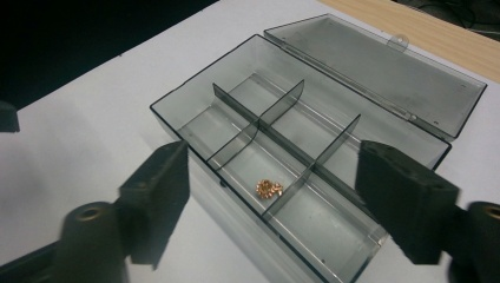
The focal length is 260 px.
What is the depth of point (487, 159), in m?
0.204
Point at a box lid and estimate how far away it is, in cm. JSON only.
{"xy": [415, 86], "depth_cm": 22.9}
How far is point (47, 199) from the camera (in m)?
0.214
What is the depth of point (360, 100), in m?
0.201
